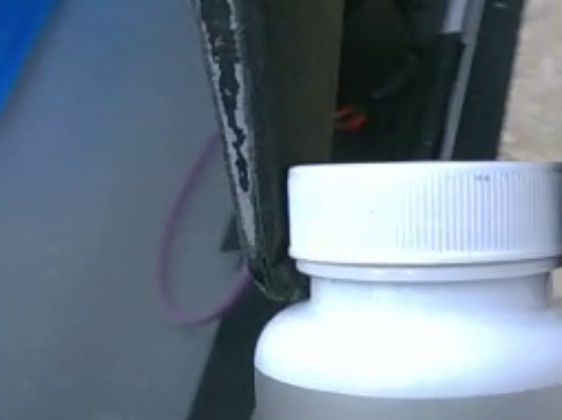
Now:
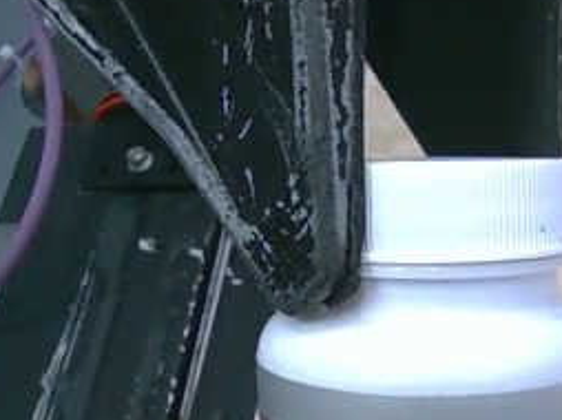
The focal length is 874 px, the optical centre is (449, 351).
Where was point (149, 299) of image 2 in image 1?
hidden
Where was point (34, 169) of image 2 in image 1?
hidden
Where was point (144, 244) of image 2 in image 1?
hidden
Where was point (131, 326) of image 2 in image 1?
hidden
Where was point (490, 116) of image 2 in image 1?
moved
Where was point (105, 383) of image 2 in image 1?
hidden
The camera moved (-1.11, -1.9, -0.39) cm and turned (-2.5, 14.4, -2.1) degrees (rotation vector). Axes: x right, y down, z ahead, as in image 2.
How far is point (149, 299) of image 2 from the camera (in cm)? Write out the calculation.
Same point in image 1: hidden, so can't triangulate
Estimated depth ≈ 42.2 cm
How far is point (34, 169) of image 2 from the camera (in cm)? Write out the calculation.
Same point in image 1: hidden, so can't triangulate
Estimated depth ≈ 47.3 cm
